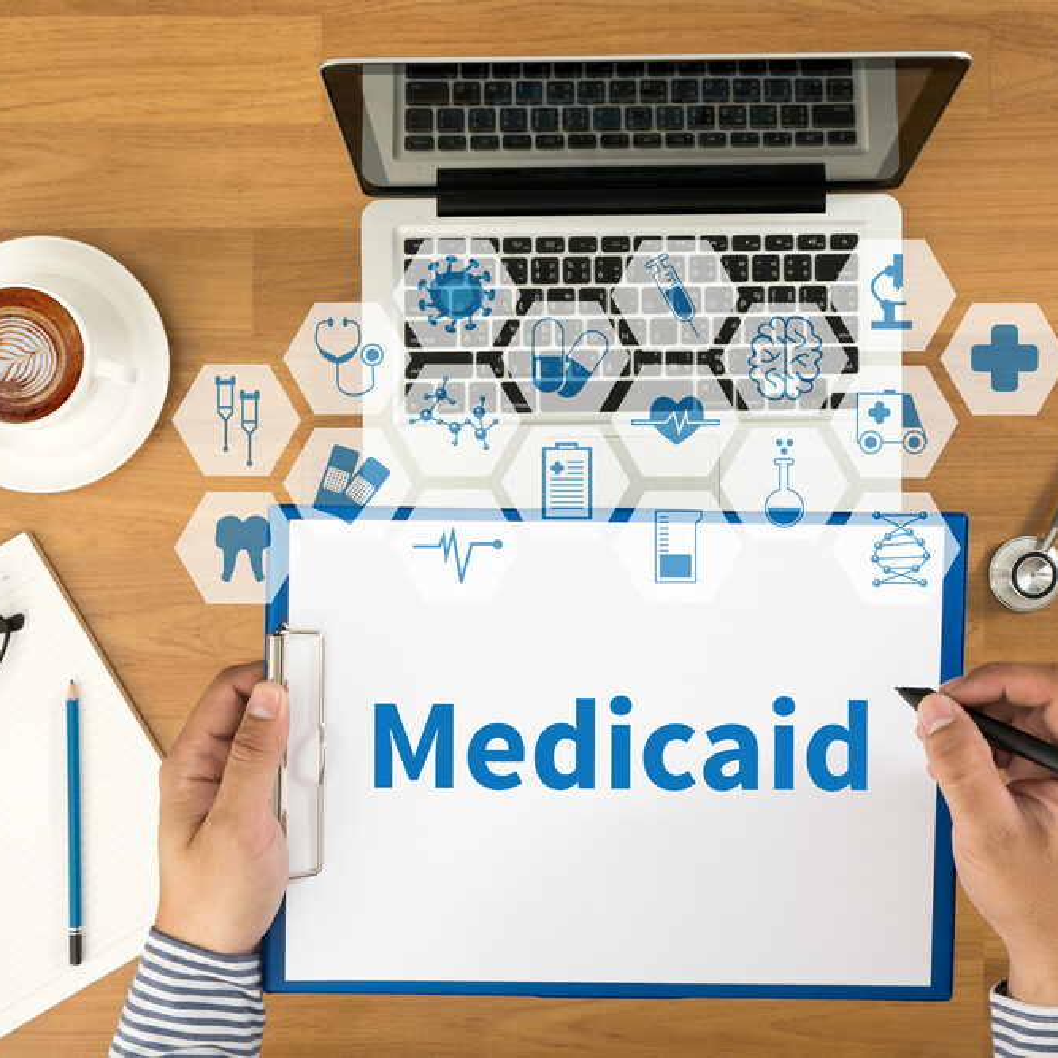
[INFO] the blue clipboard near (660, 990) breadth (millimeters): 248
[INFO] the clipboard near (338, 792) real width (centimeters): 24.6
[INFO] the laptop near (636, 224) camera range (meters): 0.649
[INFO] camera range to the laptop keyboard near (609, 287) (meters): 0.648
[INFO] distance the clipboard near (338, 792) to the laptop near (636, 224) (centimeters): 34.0
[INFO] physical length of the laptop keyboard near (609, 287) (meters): 0.245
